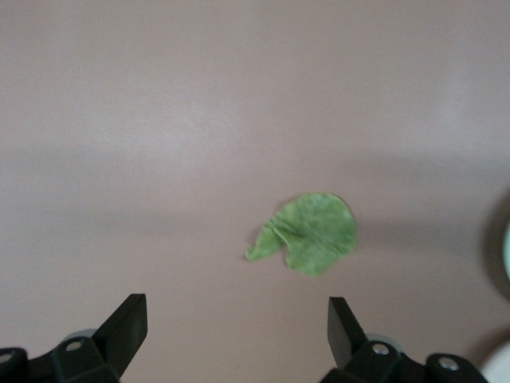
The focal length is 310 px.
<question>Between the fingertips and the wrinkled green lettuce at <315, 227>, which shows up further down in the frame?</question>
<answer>the fingertips</answer>
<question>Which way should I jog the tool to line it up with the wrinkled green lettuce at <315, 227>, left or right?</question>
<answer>right</answer>
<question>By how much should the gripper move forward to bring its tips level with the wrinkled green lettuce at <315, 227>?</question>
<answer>~248 millimeters</answer>
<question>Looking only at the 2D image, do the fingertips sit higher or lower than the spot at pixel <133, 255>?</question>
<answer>lower</answer>
